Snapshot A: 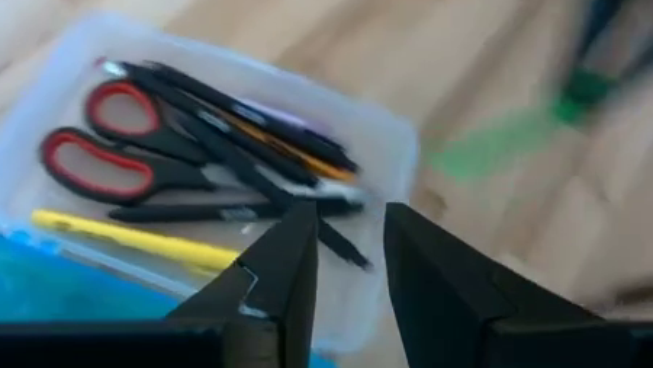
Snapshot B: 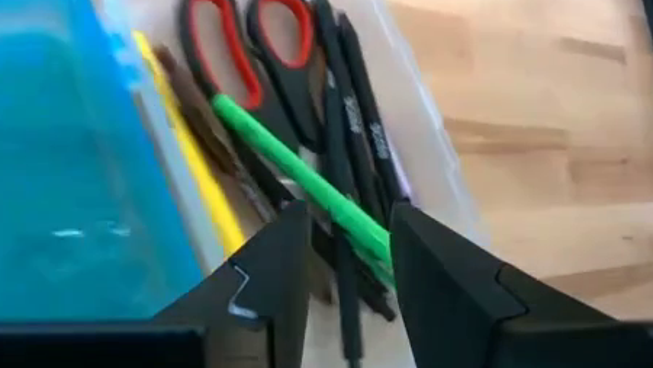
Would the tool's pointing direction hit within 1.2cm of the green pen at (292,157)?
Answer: no
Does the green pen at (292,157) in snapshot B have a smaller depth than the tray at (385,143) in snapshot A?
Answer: yes
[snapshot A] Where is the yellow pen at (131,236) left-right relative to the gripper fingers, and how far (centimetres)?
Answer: left by 10.6
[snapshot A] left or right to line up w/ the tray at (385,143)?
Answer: right
